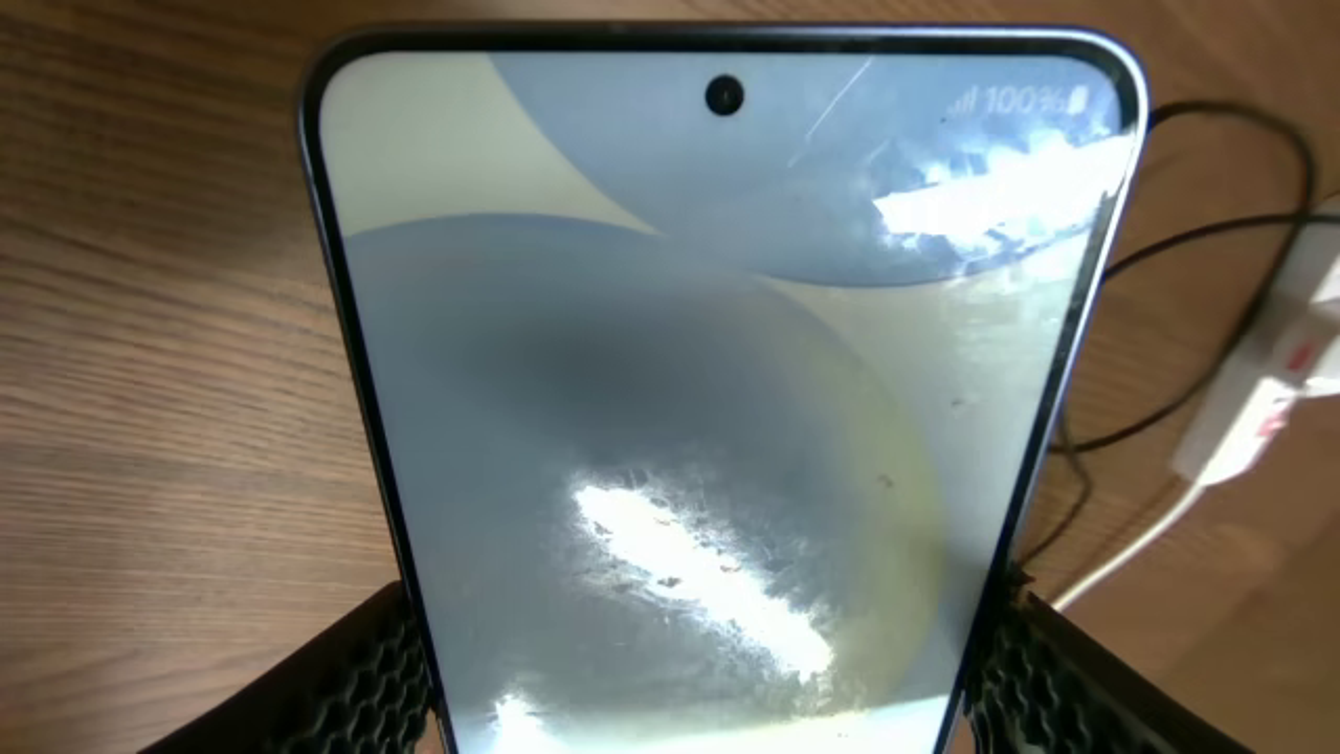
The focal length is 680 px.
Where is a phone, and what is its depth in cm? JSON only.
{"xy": [715, 248], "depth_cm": 6.6}
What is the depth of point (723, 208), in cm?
6.5
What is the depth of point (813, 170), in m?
0.063
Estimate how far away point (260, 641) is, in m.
0.274
